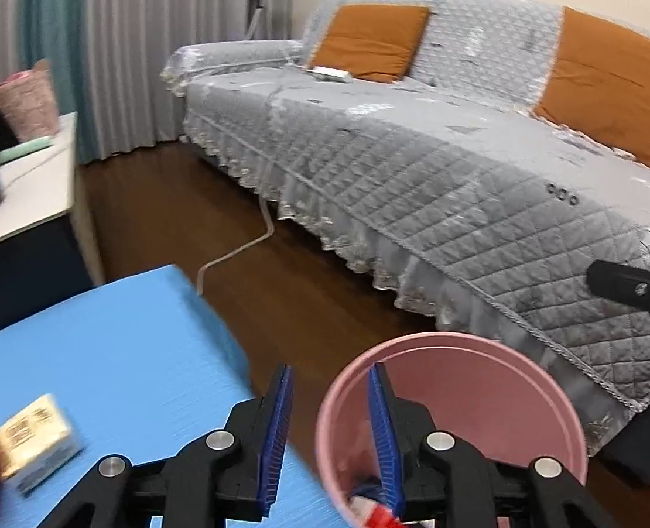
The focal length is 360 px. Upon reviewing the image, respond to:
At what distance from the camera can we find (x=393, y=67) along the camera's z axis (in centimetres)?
119.3

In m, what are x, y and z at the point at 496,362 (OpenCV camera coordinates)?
(0.184, 0.104, 0.344)

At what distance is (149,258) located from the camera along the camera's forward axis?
38.39 inches

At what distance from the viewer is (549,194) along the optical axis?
0.413 meters

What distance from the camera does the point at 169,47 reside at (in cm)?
169.7

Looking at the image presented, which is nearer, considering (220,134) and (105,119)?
(220,134)

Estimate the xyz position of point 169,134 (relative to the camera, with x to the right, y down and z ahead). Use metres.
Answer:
(-0.963, -0.813, 1.993)

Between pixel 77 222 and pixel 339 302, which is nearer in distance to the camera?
pixel 77 222

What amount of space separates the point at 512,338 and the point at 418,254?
22.8cm

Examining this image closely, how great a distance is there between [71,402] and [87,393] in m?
0.018

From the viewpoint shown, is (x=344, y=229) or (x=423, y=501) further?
(x=344, y=229)

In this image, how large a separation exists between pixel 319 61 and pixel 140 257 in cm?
108.0

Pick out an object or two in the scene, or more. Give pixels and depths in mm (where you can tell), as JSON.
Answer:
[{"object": "small cream packet", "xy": [38, 443]}, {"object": "blue table", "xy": [126, 346], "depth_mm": 284}]

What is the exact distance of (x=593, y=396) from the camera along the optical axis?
412mm

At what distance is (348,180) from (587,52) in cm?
77.3

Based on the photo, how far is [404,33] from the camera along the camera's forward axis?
1155mm

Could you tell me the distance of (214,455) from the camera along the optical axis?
7.0 cm

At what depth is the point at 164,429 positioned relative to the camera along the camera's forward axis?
0.223 metres
